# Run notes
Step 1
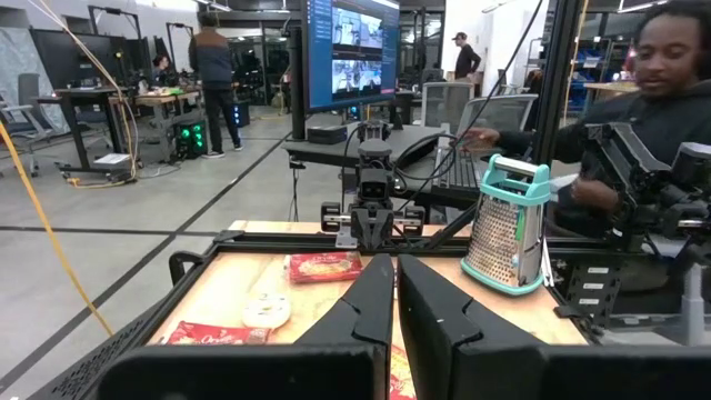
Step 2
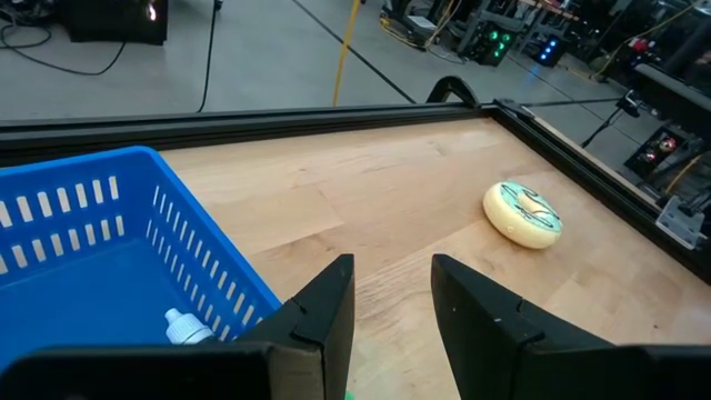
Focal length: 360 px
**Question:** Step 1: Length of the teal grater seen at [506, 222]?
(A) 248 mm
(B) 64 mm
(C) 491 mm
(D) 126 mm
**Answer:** (A)

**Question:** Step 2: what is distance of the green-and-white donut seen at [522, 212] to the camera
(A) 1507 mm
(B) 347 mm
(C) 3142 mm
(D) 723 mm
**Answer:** (B)

